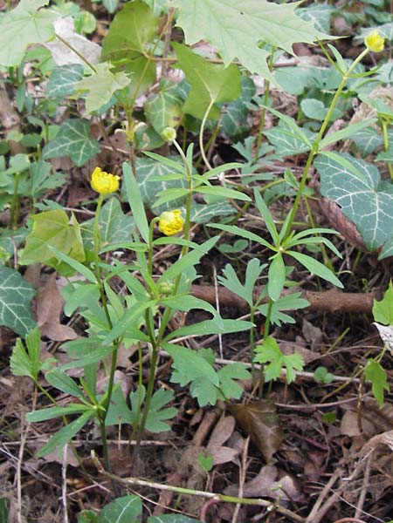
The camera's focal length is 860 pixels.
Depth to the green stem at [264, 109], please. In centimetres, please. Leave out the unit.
103.3
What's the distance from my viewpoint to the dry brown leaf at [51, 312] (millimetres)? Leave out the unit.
895
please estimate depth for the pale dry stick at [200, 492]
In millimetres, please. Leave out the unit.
736
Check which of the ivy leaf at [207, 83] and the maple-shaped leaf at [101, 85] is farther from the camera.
ivy leaf
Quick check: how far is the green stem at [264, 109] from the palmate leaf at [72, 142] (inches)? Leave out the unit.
9.1
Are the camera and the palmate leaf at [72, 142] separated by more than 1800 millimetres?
No.
